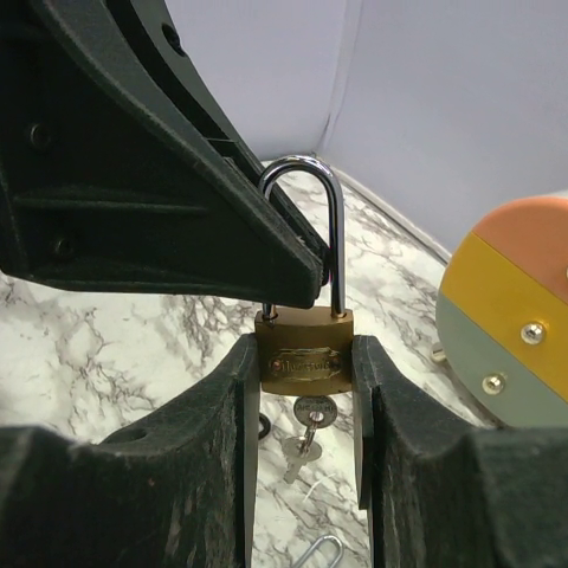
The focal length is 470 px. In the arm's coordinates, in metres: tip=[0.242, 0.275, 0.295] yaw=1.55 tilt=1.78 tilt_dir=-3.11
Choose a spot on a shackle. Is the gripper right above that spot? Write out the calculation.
Shackle: at (335, 265)
Where the gripper would land: (309, 343)
Gap right in the picture ~ 0.001 m
Gap up in the picture ~ 0.004 m
Picture right, in the arm's axes = (cos(yaw), sin(yaw)) = (cos(1.55), sin(1.55)) = (0.021, 1.000)
Picture up, in the arm's axes = (-sin(yaw), cos(yaw)) = (-1.000, 0.021)
Move = gap right * picture right + gap up * picture up = 0.001 * (0.021, 1.000) + 0.004 * (-1.000, 0.021) = (-0.004, 0.001) m
Goal = tip + move = (0.242, 0.275) + (-0.004, 0.001) = (0.238, 0.276) m
Distance to move = sqrt((-0.004)**2 + 0.001**2) = 0.004 m
Lined up (within 0.02 m)? 0.004 < 0.02, so yes
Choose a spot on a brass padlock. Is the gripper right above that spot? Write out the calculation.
Brass padlock: at (303, 343)
Where the gripper would land: (309, 343)
Gap right in the picture ~ -0.004 m
Gap up in the picture ~ -0.007 m
Picture right, in the arm's axes = (cos(yaw), sin(yaw)) = (cos(1.55), sin(1.55)) = (0.021, 1.000)
Picture up, in the arm's axes = (-sin(yaw), cos(yaw)) = (-1.000, 0.021)
Move = gap right * picture right + gap up * picture up = -0.004 * (0.021, 1.000) + (-0.007) * (-1.000, 0.021) = (0.007, -0.004) m
Goal = tip + move = (0.242, 0.275) + (0.007, -0.004) = (0.249, 0.271) m
Distance to move = sqrt(0.007**2 + (-0.004)**2) = 0.008 m
Lined up (within 0.02 m)? 0.008 < 0.02, so yes
